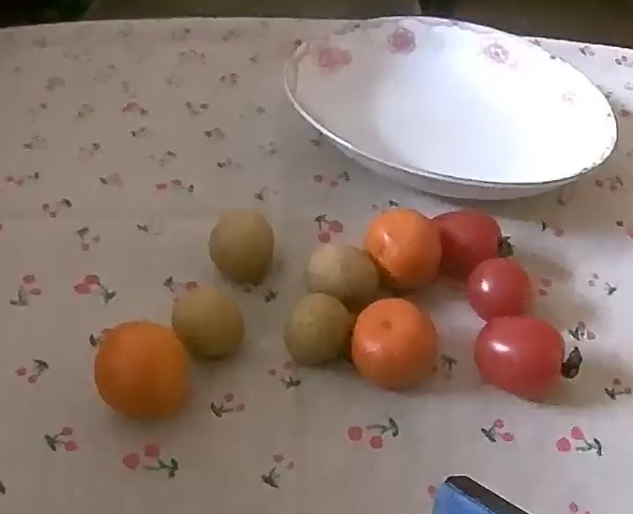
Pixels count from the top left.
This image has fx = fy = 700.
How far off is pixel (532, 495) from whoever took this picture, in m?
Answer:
0.236 m.
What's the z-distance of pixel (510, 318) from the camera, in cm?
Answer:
26.7 cm.
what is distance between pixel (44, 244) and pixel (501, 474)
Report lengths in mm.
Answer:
222 mm.
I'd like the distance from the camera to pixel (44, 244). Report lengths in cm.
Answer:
30.8 cm.
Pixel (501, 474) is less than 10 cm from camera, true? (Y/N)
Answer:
N.
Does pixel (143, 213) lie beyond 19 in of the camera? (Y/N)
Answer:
N.
